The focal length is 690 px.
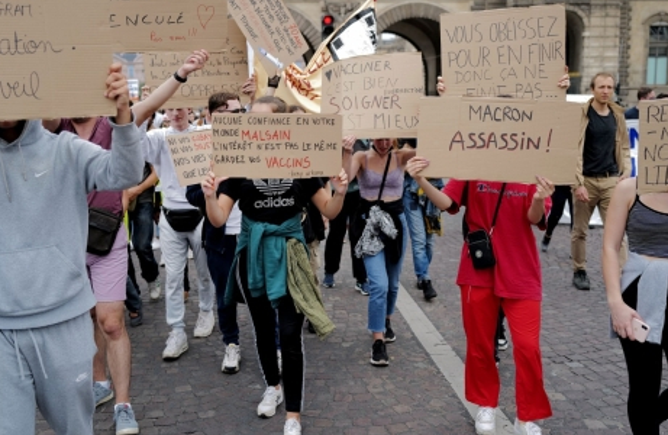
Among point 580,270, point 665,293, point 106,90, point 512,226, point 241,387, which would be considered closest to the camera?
point 106,90

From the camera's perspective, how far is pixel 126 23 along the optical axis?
3.84 meters

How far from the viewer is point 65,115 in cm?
258

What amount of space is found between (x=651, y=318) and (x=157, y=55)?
144 inches

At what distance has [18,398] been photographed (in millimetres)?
2585

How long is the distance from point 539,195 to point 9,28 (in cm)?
261

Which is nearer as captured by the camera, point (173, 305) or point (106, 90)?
point (106, 90)

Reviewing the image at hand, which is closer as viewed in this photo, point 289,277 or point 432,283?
point 289,277

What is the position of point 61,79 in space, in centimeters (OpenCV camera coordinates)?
(-104, -53, 261)

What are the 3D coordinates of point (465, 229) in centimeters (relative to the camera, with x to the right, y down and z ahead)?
(76, 7, 405)

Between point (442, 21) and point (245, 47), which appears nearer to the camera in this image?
point (442, 21)

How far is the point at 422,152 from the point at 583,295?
393 cm

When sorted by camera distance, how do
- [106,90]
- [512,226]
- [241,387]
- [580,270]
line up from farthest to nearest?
[580,270]
[241,387]
[512,226]
[106,90]

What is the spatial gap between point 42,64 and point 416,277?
5811 millimetres

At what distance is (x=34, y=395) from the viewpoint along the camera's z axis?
267 centimetres

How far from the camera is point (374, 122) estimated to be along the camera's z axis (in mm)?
4440

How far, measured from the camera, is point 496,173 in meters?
3.68

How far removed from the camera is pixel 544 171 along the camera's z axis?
143 inches

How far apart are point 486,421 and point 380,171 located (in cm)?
217

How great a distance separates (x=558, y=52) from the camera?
403 cm

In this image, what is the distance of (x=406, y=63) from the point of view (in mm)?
4363

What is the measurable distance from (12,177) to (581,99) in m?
12.4

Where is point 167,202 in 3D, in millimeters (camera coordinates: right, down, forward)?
(-1332, -122, 5487)
